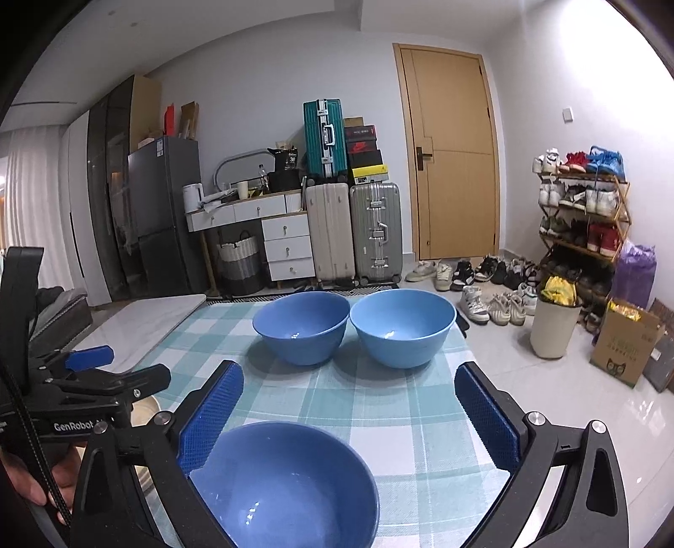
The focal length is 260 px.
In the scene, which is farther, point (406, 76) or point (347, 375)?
point (406, 76)

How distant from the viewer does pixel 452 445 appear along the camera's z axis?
0.827 ft

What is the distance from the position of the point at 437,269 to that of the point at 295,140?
1.611 metres

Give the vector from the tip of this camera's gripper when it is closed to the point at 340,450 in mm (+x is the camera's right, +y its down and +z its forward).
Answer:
(-9, 98, 62)

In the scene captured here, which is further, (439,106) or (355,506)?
(439,106)

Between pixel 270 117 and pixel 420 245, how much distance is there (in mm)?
1829

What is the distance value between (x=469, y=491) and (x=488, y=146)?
2663 millimetres

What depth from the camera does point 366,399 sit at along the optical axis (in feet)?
1.134

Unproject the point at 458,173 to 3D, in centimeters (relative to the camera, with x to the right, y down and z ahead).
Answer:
(101.8, -109.6, 206.1)

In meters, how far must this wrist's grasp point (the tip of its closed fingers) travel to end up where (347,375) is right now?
0.285

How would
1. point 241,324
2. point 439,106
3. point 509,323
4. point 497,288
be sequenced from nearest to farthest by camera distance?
point 241,324 < point 509,323 < point 497,288 < point 439,106

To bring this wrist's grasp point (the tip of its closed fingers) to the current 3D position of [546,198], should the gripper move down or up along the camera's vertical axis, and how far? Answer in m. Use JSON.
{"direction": "up", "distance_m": 0.630}

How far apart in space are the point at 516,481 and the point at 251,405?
375mm

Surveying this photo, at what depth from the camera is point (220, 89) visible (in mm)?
1685

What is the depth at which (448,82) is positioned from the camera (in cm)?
169.5

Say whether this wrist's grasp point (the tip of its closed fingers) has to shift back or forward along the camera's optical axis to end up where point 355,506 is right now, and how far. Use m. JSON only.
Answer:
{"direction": "forward", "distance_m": 0.032}

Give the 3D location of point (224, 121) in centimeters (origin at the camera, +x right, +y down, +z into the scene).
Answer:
(-116.3, -160.3, 182.4)

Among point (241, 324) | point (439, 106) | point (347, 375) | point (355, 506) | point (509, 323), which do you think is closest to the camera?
point (355, 506)

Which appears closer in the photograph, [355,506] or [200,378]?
[355,506]

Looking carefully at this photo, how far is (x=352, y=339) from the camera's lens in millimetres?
493

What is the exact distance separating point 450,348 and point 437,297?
9.7 centimetres

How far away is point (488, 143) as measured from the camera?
191.9cm

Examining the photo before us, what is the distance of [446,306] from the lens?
0.410m

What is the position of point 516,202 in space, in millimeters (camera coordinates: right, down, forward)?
(1570, -841, 1945)

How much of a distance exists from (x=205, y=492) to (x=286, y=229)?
1.783 m

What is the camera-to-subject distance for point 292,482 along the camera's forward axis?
0.683 feet

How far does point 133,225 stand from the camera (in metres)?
1.678
